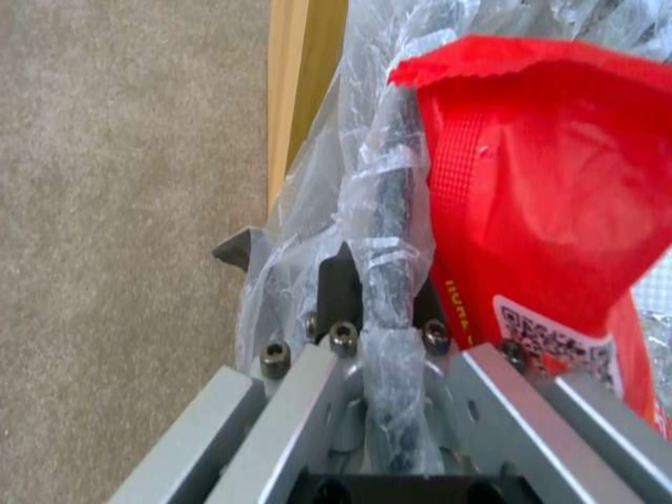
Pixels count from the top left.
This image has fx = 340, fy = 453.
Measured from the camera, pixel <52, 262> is 37.0 cm away.
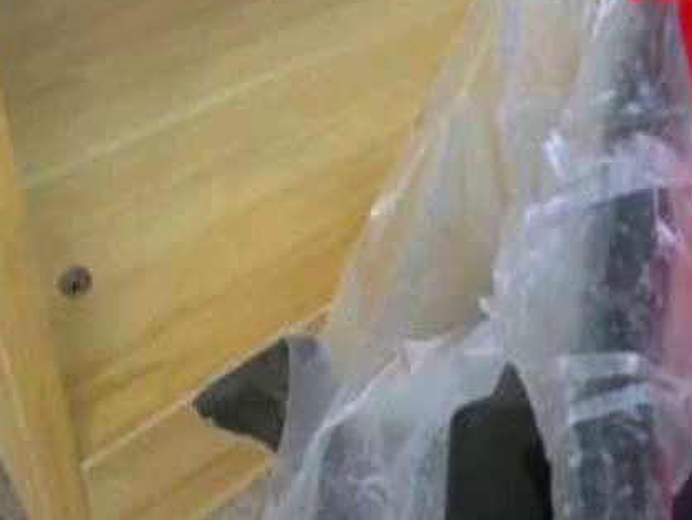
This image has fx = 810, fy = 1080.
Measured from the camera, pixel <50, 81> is 46.1 cm away.
